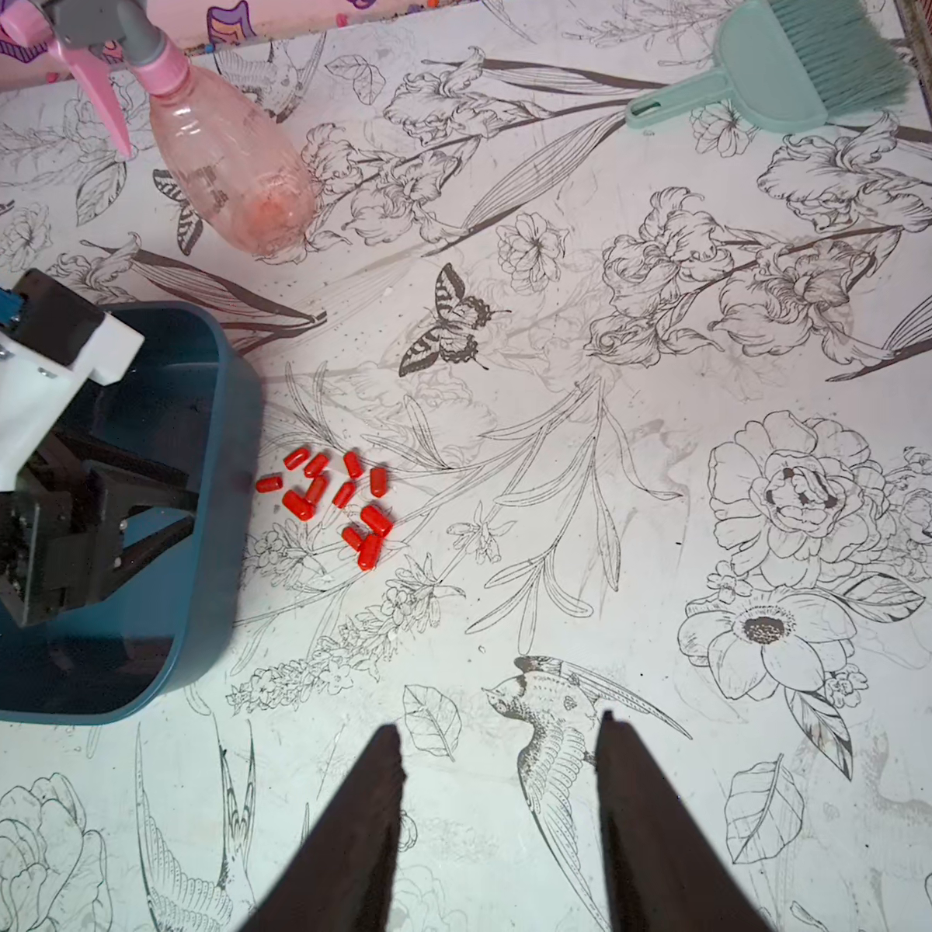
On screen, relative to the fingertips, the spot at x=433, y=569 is higher.
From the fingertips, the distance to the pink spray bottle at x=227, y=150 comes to 401 millimetres.
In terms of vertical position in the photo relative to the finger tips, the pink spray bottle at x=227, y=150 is further up.
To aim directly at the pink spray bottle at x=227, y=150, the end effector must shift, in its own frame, up.
